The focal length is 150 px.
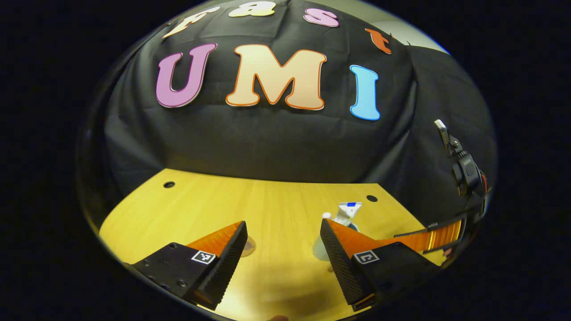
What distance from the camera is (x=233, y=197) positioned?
451 mm

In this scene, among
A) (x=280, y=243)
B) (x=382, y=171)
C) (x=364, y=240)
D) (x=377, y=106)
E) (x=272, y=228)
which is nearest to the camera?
(x=364, y=240)

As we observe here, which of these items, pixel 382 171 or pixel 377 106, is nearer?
pixel 377 106

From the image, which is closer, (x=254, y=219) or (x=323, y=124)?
(x=254, y=219)

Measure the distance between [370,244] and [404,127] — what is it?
774mm

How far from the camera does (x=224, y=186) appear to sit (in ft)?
1.64

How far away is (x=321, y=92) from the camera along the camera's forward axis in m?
0.44

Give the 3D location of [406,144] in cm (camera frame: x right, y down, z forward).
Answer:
(66.1, -11.8, 56.8)

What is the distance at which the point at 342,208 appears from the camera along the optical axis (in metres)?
0.23

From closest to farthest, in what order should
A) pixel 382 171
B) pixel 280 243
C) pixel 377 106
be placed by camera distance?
pixel 280 243
pixel 377 106
pixel 382 171

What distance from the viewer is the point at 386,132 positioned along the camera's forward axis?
53.6 centimetres

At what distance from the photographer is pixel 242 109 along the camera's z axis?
1.454 ft

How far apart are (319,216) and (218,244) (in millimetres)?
385

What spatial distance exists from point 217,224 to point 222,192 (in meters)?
0.17

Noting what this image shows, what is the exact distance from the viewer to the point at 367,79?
425 mm

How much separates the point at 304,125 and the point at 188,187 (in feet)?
1.68

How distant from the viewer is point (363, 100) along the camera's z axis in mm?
465

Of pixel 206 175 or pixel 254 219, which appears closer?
pixel 254 219

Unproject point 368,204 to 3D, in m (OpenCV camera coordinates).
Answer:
(0.340, 0.192, 0.490)

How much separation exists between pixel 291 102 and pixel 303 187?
0.38 metres

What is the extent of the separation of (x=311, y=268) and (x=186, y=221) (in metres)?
0.35

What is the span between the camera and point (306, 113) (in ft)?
1.56

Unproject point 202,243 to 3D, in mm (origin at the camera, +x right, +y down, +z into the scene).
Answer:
(-67, 74, 84)
